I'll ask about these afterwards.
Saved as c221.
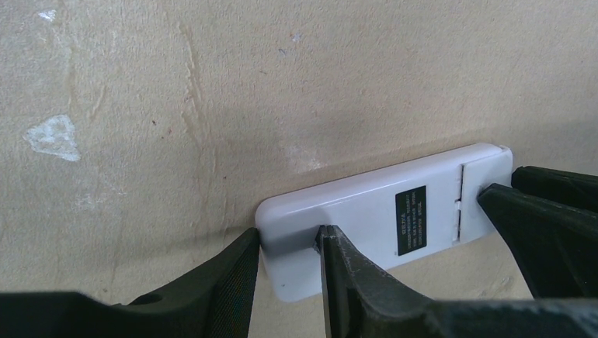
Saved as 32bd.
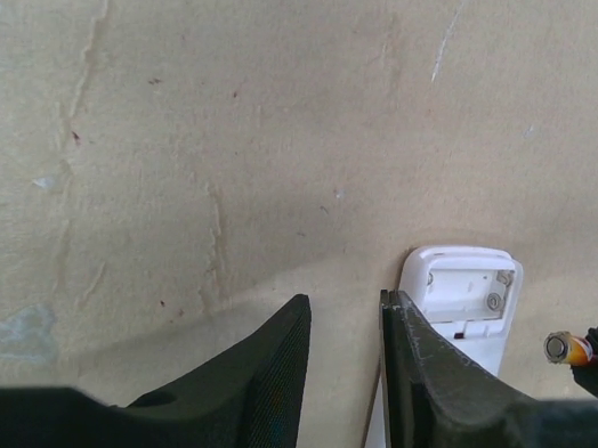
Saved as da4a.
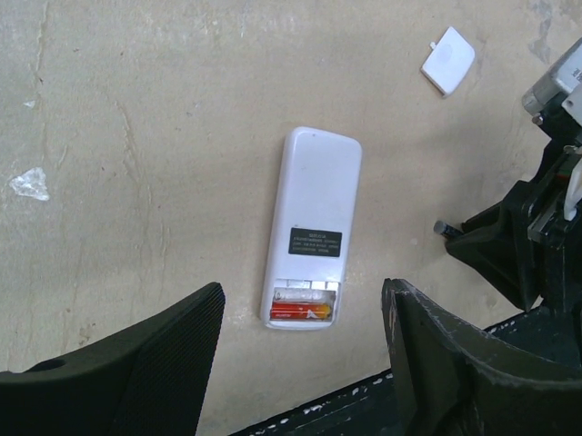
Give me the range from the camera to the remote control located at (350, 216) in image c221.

0.151 metres

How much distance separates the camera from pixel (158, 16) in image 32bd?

0.134 metres

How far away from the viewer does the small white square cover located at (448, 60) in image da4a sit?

0.304 metres

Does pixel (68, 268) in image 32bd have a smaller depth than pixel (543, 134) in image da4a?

Yes

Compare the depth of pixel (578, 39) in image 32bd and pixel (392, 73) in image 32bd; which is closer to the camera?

Pixel (392, 73) in image 32bd

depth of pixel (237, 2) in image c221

0.126 metres

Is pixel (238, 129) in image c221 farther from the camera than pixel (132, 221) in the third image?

No

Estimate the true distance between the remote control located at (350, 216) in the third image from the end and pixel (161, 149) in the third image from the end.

0.085 metres

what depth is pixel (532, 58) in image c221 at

0.171 metres

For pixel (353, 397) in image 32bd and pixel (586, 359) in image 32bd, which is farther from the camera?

Pixel (353, 397) in image 32bd

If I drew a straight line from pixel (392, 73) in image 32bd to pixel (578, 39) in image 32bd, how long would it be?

0.096 metres

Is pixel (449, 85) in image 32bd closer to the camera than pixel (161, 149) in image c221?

No

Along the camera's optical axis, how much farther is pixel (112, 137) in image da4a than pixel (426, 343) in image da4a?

0.144 metres

